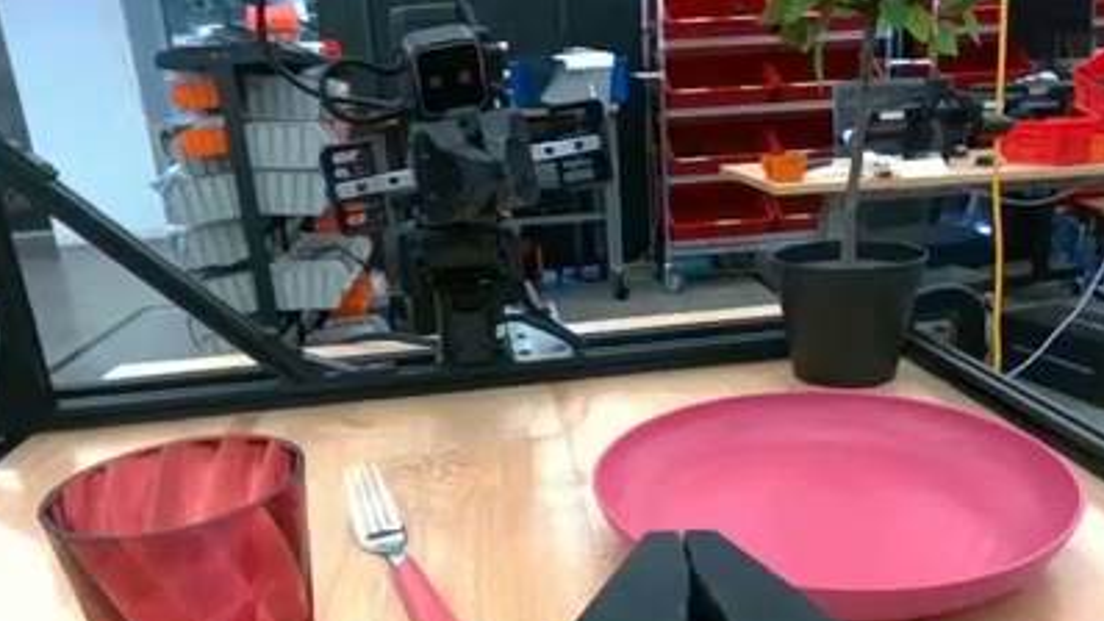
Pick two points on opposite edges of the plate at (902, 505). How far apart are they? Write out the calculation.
Actual size ≈ 22.8 cm
Edge pixels: (603, 508), (1083, 508)
Apparent size = 1083 - 603 = 480 px
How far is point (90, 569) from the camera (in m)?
0.280
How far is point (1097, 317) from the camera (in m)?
2.920
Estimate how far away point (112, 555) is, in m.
0.277
